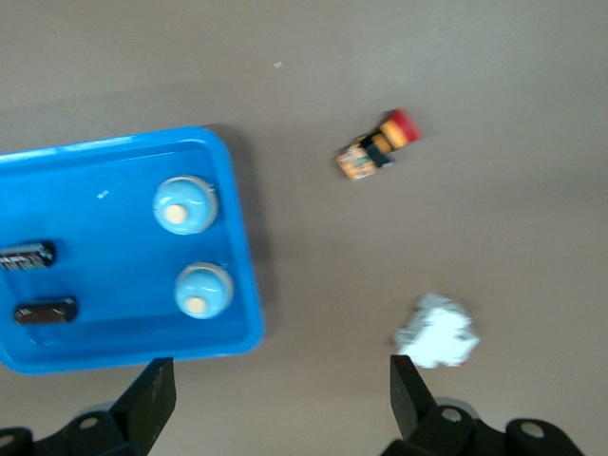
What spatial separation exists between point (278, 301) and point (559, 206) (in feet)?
1.09

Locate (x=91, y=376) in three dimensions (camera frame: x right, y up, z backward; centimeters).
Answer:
(-29.0, -19.9, -49.3)

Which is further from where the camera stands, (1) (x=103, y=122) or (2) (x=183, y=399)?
(2) (x=183, y=399)

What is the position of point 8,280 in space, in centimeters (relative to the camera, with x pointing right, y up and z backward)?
(-35.9, -6.2, -43.9)

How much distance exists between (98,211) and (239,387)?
11.21 inches

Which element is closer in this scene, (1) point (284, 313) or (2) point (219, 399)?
(1) point (284, 313)

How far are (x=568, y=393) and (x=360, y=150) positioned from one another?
1.416 feet

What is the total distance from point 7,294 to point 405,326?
0.49 m

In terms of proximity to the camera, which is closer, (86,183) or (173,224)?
(173,224)

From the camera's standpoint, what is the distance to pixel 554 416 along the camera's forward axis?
49.2cm

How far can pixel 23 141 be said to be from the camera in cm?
39.1

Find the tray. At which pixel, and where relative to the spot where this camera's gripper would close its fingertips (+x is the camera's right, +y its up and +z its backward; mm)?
(124, 352), offset (-215, -94, -291)

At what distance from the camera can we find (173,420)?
0.51 meters

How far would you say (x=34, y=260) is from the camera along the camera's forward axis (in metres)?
0.41

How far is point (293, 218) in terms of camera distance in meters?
0.41

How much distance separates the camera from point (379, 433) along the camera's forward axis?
51.1 centimetres

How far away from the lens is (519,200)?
1.300ft

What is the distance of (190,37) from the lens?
0.35 metres
